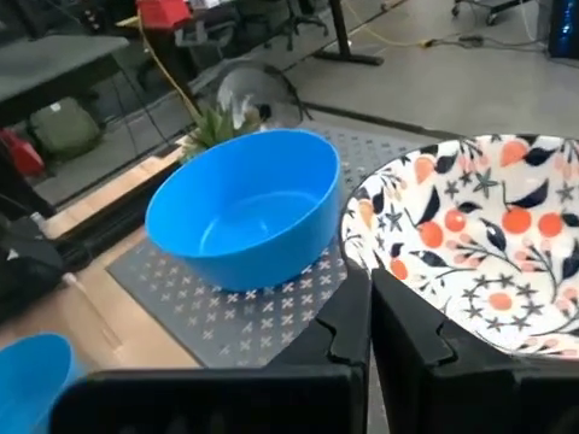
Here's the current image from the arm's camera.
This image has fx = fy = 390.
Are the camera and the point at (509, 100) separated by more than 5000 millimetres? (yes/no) No.
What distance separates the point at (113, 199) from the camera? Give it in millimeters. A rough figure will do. 654 millimetres.
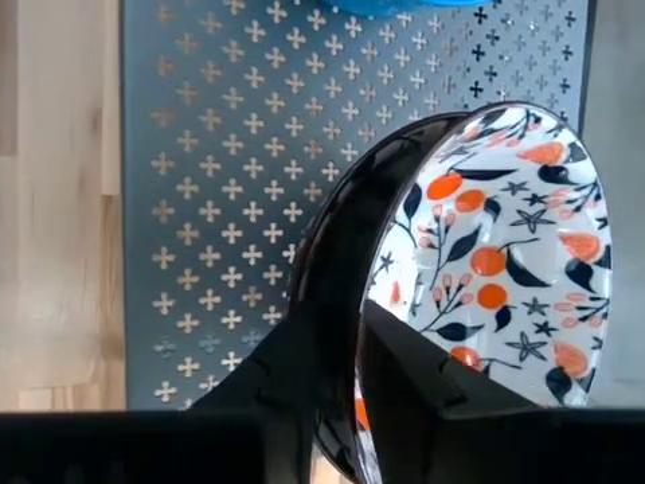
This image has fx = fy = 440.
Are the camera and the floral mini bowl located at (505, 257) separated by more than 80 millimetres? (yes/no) Yes.
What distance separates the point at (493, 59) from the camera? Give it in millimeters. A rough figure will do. 386 millimetres.
